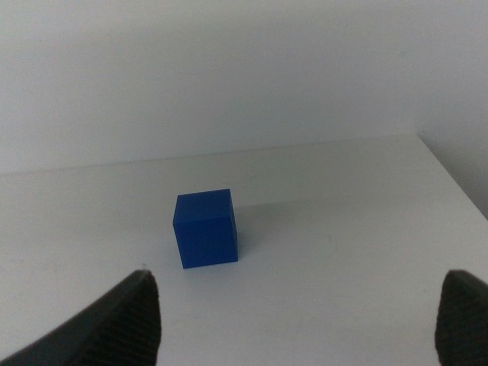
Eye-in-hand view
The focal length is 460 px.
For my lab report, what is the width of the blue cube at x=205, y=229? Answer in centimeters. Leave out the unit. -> 5.2
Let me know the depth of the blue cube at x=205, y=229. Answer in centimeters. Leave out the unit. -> 39.6
